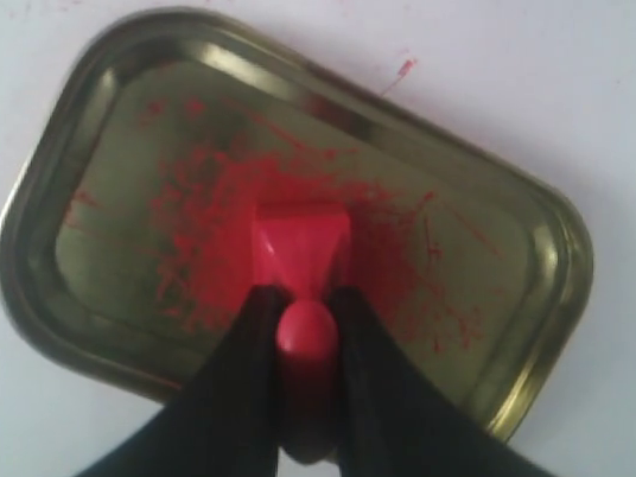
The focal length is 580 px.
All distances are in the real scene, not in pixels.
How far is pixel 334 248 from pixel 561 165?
0.07 m

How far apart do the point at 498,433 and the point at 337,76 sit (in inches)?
4.02

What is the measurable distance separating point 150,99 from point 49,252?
0.04 m

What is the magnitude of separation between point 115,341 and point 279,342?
0.06 m

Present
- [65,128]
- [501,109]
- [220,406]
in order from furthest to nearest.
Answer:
[501,109] > [65,128] > [220,406]

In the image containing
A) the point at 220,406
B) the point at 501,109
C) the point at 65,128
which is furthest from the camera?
the point at 501,109

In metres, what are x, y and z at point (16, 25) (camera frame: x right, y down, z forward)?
(-0.066, -0.047, 0.126)

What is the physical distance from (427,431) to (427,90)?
0.09m

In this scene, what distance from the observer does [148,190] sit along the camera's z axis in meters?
0.13

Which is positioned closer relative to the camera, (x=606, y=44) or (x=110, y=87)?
(x=110, y=87)

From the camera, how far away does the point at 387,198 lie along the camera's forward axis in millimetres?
144

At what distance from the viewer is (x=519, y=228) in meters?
0.15

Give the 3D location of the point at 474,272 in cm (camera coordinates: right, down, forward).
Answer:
(4.0, 0.9, 15.2)

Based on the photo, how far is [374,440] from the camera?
7.2cm

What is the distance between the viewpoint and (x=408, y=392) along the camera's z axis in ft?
0.27

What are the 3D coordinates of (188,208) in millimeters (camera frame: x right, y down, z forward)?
(-30, -7, 136)

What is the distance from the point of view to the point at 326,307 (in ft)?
0.36

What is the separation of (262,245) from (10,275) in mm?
59

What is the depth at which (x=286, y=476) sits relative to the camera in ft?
0.52

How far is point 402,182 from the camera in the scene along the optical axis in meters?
0.14

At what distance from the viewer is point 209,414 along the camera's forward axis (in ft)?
0.25

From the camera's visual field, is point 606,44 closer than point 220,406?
No

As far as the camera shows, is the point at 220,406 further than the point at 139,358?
No
